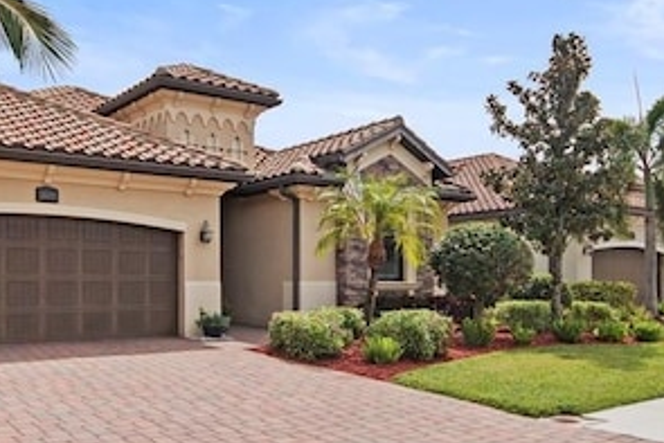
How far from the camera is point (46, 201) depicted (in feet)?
43.0

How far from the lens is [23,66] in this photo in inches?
388

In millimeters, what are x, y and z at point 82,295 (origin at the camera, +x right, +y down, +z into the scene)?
(-4840, 1437, 13776)

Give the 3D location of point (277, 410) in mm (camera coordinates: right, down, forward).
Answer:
(-648, 2231, 8539)

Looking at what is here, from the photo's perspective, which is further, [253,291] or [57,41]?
[253,291]

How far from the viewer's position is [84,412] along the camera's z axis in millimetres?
7986

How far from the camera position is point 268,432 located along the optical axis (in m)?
7.49

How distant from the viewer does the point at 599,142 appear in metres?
15.8

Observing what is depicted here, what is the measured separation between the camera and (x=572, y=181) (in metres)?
15.8

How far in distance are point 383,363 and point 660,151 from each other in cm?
1419

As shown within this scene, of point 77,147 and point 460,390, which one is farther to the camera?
point 77,147

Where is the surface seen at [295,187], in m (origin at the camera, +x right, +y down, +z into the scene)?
(-0.86, -0.79, 16.92)

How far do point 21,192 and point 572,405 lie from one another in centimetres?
978

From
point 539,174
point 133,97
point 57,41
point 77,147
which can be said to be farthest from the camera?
point 133,97

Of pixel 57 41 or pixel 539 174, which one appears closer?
pixel 57 41

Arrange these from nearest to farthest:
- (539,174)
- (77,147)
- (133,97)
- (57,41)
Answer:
(57,41), (77,147), (539,174), (133,97)

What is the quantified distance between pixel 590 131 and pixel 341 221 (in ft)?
19.5

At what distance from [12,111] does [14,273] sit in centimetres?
345

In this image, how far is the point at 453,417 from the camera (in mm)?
8563

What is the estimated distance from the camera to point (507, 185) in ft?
55.9

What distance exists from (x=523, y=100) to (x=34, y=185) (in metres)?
10.4

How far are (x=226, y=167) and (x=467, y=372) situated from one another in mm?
6875

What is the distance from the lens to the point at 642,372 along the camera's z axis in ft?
38.5
